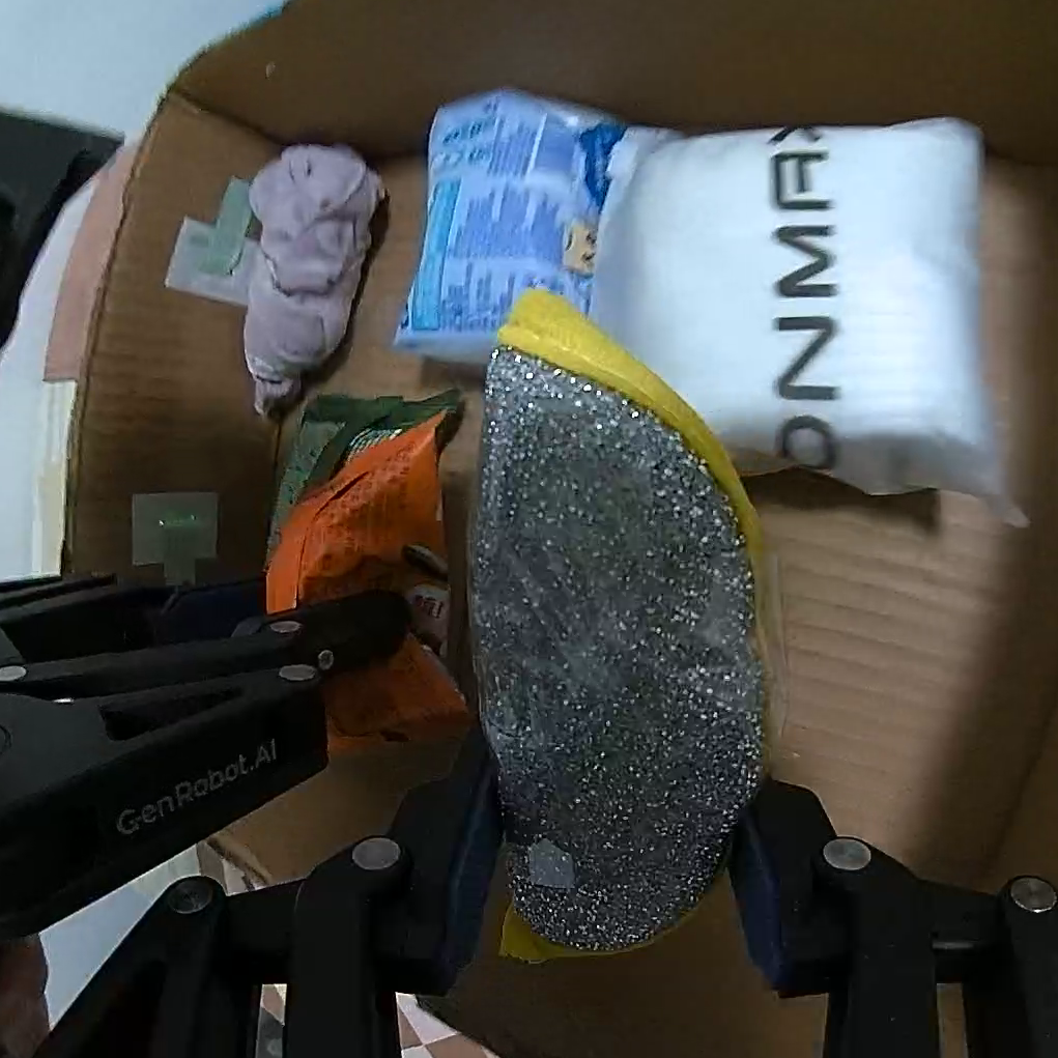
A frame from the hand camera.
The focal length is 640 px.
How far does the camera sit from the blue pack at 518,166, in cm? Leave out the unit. 16.0
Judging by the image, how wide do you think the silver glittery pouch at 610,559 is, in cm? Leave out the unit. 4.0
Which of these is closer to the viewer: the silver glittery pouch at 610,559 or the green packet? silver glittery pouch
